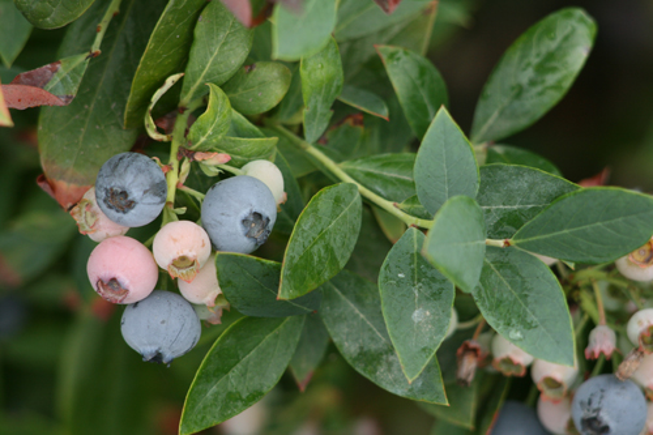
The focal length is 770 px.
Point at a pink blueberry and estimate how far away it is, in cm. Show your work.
Pixel: (122, 269)
Opposite edges: (90, 254), (153, 288)
Size in pixels = √((153 - 90)² + (288 - 254)²) = 72 px
True size ≈ 1.3 cm
Depth = focal length × true size / size in pixels = 770 × 1.3 / 72 = 13.9 cm
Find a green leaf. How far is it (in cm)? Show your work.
Pixel: (414, 303)
Opposite edges: (408, 230), (418, 375)
Size in pixels = √((418 - 408)² + (375 - 230)²) = 145 px
True size ≈ 2.8 cm
Depth = focal length × true size / size in pixels = 770 × 2.8 / 145 = 14.9 cm
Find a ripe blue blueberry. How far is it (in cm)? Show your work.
Pixel: (161, 327)
Opposite edges: (120, 325), (200, 328)
Size in pixels = √((200 - 120)² + (328 - 325)²) = 80 px
True size ≈ 1.5 cm
Depth = focal length × true size / size in pixels = 770 × 1.5 / 80 = 14.4 cm
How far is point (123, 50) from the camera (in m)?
0.179
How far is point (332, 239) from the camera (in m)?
0.154
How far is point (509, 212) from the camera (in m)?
0.155
